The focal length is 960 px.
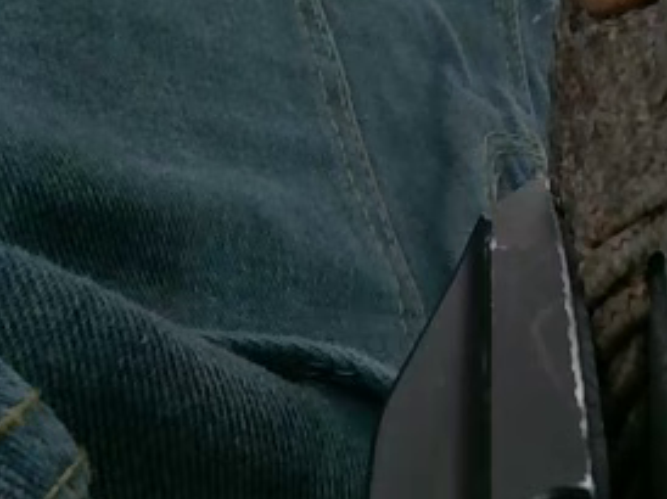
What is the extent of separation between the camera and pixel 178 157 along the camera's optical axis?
7.37 inches

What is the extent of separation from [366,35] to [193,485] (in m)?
0.159

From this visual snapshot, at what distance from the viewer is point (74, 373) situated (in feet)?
0.413

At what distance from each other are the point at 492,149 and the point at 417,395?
0.216m

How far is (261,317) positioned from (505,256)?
0.113 meters

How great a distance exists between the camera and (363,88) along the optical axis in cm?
25.0

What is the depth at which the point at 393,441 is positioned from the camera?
0.065 metres

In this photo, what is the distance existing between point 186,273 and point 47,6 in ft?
0.183

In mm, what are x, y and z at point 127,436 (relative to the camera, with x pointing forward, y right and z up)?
(130, -25, -23)

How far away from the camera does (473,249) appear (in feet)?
0.245

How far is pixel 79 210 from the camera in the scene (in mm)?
164

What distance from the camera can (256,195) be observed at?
0.644 ft

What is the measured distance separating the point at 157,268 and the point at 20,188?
2.5 cm

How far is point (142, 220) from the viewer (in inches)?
6.76

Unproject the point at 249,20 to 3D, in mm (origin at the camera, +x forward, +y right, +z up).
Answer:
(228, -19, 54)

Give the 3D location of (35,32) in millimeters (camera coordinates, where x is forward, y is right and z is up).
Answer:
(176, -51, 38)

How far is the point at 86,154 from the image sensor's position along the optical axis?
0.169 meters
